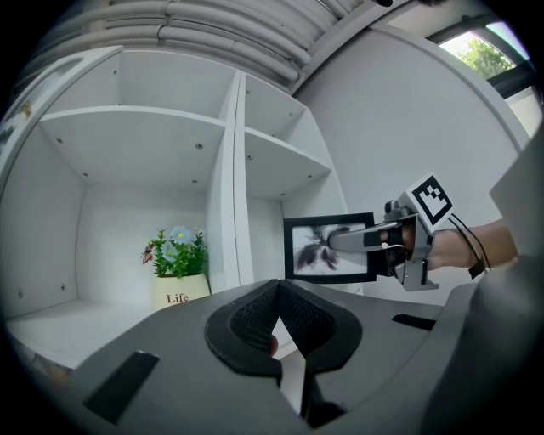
1. How far is pixel (312, 278) from where the picture was taken, in centimeters? Format: JSON
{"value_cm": 19.2}
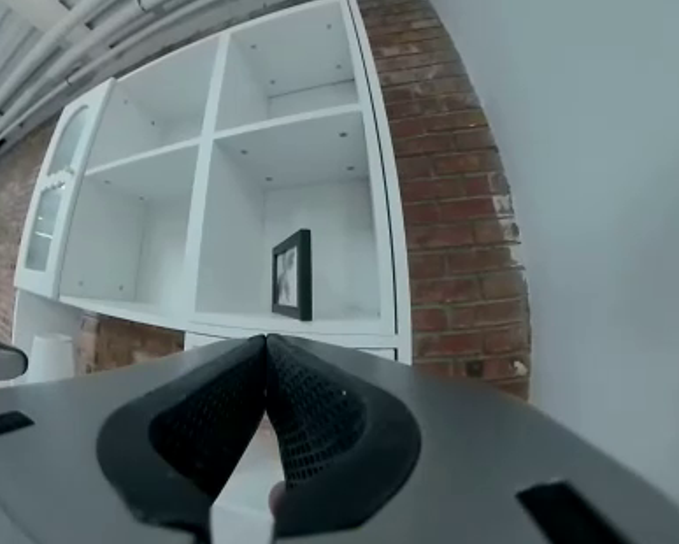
2. How far is pixel (50, 158) from where the picture was taken, in centimeters? Format: JSON
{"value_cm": 44.7}
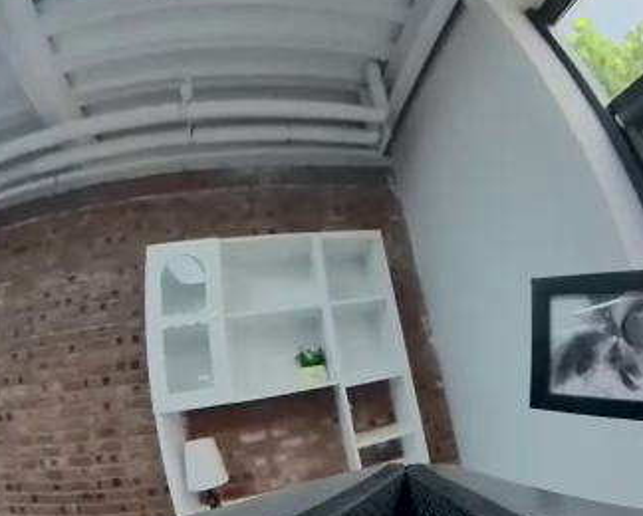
3. How far is pixel (153, 395) from where the picture was taken, in centimeters? Format: JSON
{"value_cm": 98.7}
